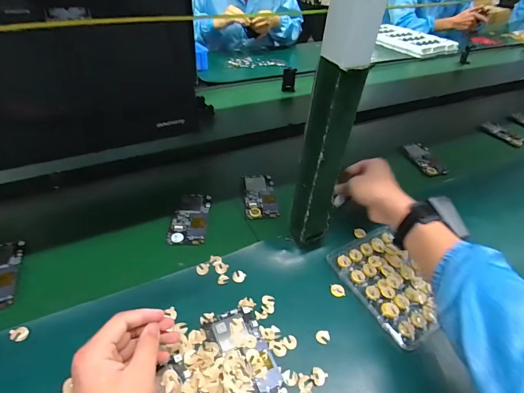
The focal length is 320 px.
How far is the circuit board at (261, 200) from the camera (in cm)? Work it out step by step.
Edge pixels: (261, 175), (261, 218)
Real size ≈ 8.8 cm
Apparent size = 218 - 175 = 43 px
Distance from the camera = focal length * real size / apparent size = 320 * 8.8 / 43 = 65.5 cm
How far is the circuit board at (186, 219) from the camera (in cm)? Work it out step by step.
Edge pixels: (190, 194), (190, 245)
Real size ≈ 9.3 cm
Apparent size = 245 - 194 = 51 px
Distance from the camera = focal length * real size / apparent size = 320 * 9.3 / 51 = 58.4 cm
